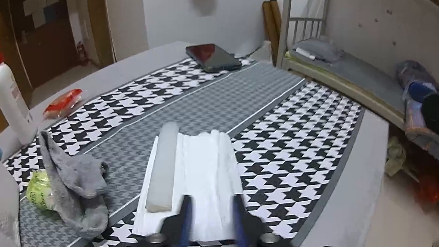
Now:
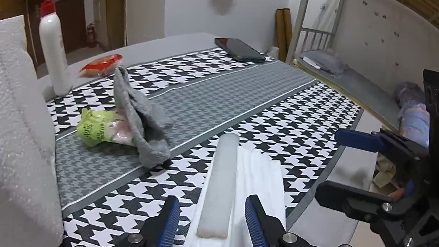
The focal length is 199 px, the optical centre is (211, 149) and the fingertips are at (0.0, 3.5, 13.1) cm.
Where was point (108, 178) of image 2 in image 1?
out of view
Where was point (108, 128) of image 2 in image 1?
[47, 197]
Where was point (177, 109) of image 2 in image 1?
[126, 156]
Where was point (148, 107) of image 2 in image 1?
[71, 178]
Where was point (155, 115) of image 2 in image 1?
[88, 179]
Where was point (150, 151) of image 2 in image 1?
[78, 229]
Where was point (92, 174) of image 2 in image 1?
[46, 242]
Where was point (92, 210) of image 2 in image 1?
out of view
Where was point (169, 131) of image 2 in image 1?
[112, 189]
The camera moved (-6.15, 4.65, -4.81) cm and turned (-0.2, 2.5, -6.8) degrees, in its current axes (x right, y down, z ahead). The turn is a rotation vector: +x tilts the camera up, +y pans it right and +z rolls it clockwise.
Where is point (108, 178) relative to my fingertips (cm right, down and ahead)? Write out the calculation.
In image 1: out of view, so can't triangulate
Depth: about 16.9 cm
Right of the camera: about -9.7 cm
Down from the camera: about 2.8 cm
Offset = (right, down, depth) - fingertips = (-9.7, 2.8, 16.9) - (0.0, 3.5, 13.1) = (-9.7, -0.7, 3.8) cm
Between the fingers? no
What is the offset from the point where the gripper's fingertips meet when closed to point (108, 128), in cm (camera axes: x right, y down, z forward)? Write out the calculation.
In image 1: (47, 197)
Lens distortion: too large to triangulate
Depth: about 17.6 cm
Right of the camera: about -10.2 cm
Down from the camera: about -2.1 cm
Offset = (right, down, depth) - fingertips = (-10.2, -2.1, 17.6) - (0.0, 3.5, 13.1) = (-10.2, -5.6, 4.5) cm
Between the fingers? no
